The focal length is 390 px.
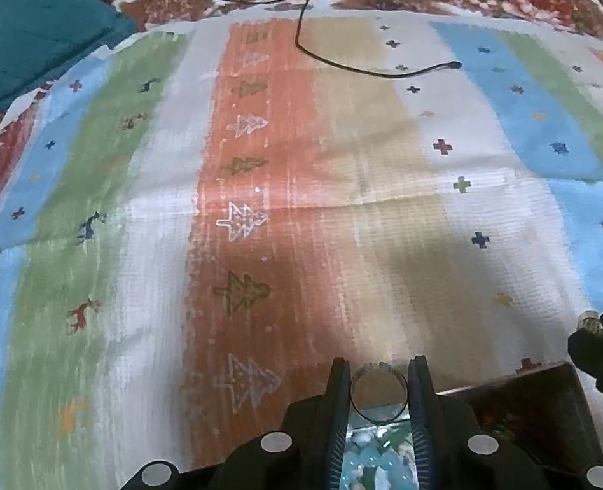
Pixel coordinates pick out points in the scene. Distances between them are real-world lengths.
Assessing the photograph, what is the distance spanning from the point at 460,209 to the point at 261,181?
17.2 cm

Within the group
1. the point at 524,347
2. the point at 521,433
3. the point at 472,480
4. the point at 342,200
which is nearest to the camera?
the point at 472,480

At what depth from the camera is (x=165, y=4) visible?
25.08 inches

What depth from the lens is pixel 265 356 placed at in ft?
0.80

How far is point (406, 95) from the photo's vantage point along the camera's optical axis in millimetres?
410

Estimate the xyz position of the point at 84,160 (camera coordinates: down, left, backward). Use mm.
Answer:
(-97, 248, -385)

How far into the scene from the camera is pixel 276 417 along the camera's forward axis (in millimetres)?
218

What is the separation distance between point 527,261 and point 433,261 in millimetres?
80

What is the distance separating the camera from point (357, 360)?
242 mm

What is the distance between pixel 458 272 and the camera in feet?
0.91

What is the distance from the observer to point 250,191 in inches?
13.07

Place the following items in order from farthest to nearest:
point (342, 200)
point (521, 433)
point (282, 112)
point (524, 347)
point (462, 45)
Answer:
point (462, 45) > point (282, 112) > point (342, 200) > point (524, 347) > point (521, 433)

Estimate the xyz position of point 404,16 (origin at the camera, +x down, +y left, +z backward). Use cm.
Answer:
(-38.2, -15.0, -55.4)

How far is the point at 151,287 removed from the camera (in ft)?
0.92

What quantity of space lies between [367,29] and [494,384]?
52.5 cm

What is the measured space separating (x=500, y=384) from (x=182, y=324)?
20.4cm

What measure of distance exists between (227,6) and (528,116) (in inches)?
21.10

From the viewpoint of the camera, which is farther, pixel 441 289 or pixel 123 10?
pixel 123 10

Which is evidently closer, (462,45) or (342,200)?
(342,200)

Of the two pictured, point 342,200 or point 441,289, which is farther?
point 342,200

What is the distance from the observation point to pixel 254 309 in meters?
0.27

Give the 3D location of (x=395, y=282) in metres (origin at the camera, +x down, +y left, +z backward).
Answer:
(0.027, -0.068, -0.275)

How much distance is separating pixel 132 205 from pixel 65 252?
78 millimetres
